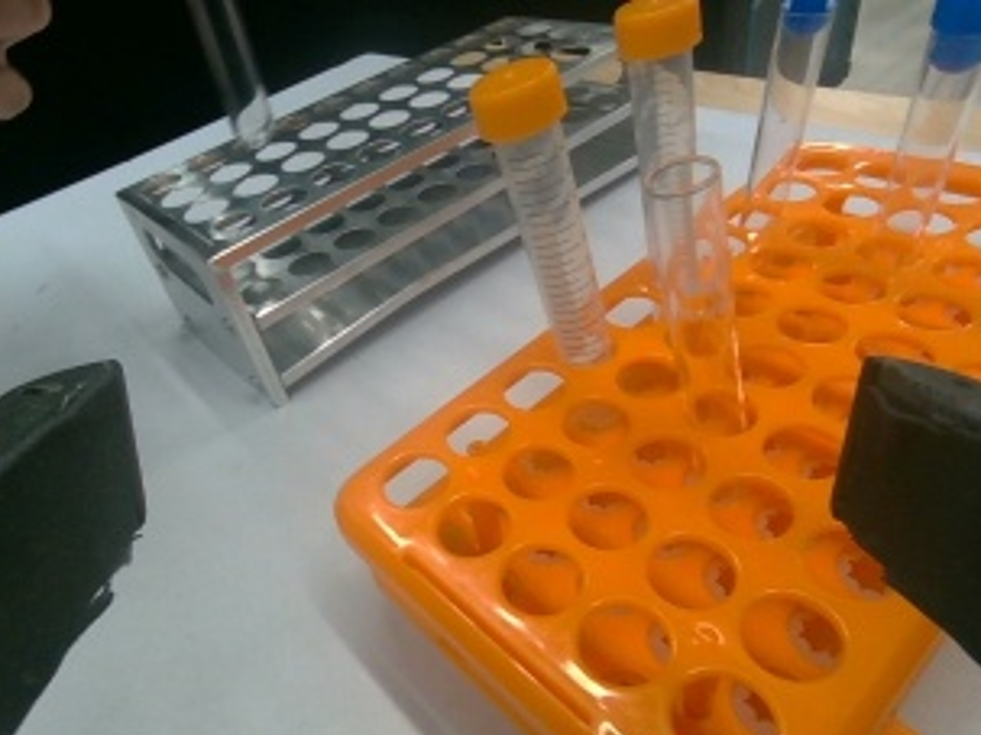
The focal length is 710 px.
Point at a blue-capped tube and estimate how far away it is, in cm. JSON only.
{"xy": [934, 105], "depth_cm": 17.9}
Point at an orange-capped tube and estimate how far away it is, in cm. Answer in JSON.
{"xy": [516, 92], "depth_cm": 15.3}
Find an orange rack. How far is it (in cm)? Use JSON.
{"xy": [610, 545], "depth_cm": 16.2}
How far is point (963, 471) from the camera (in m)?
0.07
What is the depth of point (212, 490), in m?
0.27
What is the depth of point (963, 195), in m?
0.24
